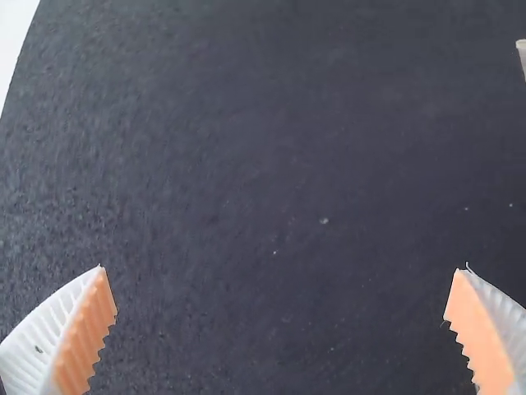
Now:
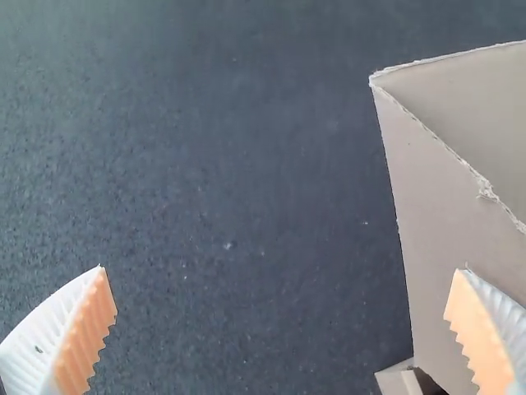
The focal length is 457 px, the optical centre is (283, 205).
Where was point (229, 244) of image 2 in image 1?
[326, 220]
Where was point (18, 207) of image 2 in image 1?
[81, 165]
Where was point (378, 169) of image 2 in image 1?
[478, 157]
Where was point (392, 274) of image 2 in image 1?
[487, 266]
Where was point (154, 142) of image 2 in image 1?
[245, 106]
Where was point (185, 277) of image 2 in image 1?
[274, 252]
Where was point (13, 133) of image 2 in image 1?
[81, 86]
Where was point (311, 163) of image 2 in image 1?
[413, 144]
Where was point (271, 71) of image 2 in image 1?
[372, 46]
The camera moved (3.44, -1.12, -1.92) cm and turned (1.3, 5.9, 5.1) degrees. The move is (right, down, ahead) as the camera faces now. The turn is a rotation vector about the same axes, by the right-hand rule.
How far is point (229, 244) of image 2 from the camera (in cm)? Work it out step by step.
Match in image 1: (326, 220)
Lens distortion: small
Corrected for the turn = (326, 220) rotated by (-1.3, -5.9, -5.1) degrees = (281, 229)
Parallax in x = 281 - 229 = 52 px
Pixels from centre = 281 - 283 = -2 px
Depth = (focal length * move right - pixels from centre * move ahead) / parallax = (457 * 3.44 - (-2) * (-1.92)) / 52 = (1572.08 - 3.84) / 52 = 1568.24 / 52 = 30.2 cm
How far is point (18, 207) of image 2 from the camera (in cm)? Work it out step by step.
Match in image 1: (81, 165)
Lens distortion: too large to triangulate
Depth by eye ≈ 32.1 cm
